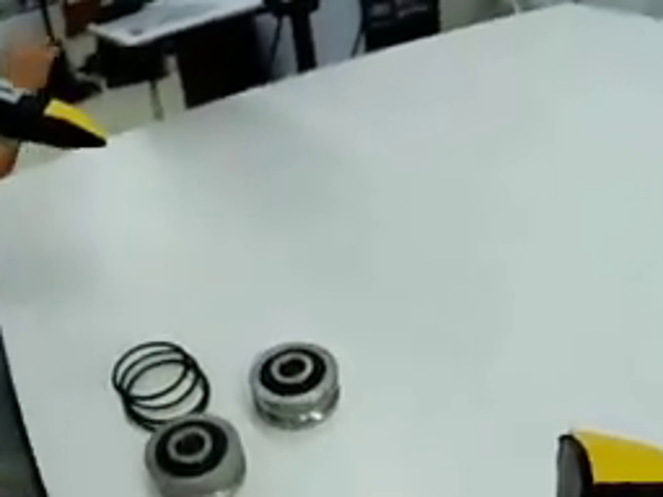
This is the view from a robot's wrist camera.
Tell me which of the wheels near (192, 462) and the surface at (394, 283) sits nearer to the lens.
wheels near (192, 462)
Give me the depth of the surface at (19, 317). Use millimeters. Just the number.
316
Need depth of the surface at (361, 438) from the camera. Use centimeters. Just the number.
23.2
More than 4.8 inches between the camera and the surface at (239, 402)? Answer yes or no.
Yes
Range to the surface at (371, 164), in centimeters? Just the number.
44.3
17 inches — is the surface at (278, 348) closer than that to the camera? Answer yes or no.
Yes
